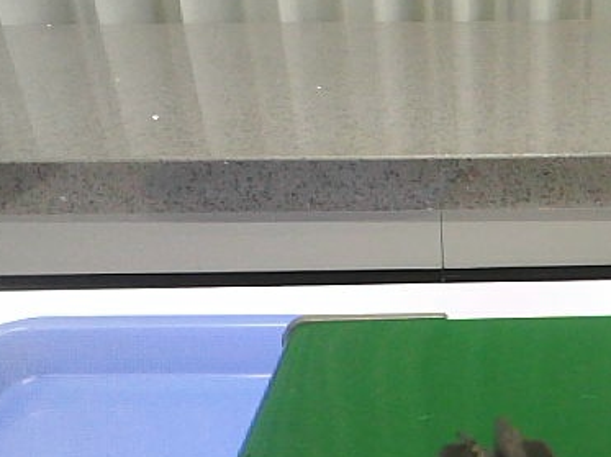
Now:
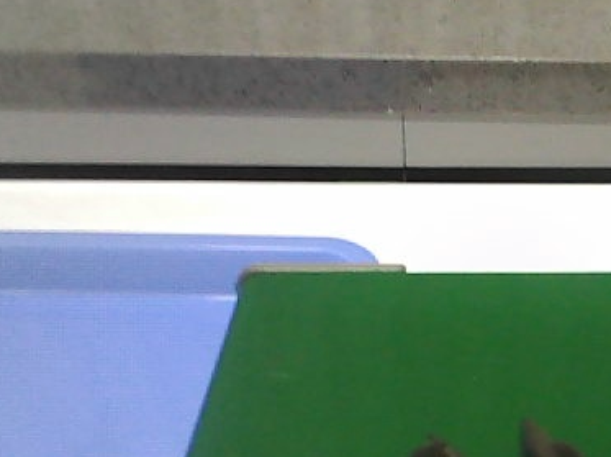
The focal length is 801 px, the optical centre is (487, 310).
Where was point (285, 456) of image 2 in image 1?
out of view
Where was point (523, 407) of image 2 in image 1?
[572, 424]
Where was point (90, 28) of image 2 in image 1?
[157, 145]
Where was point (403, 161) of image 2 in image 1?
[442, 262]
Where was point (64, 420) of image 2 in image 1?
out of view
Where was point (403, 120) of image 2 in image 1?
[442, 220]
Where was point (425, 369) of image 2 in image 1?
[470, 395]
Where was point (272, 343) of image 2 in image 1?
[318, 376]
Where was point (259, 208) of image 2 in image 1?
[303, 302]
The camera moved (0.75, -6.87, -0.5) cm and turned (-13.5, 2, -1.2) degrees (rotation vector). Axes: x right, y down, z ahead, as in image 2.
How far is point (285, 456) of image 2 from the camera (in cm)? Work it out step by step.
Match in image 1: out of view, so can't triangulate
Depth ≈ 30.3 cm
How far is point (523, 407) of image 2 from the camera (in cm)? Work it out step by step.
Match in image 1: (572, 424)
Lens distortion: small
Without the rotation = (572, 424) rotated by (13.5, -2, 1.2) degrees = (543, 236)
Disparity in y = 236 - 407 = -171 px
Pixels from centre = 236 - 310 = -74 px
Depth = (focal length * move down - pixels from centre * move ahead) / disparity = (801 * (-6.87) - (-74) * (-0.5)) / (-171) = (-5502.87 - 37) / (-171) = -5539.87 / (-171) = 32.4 cm
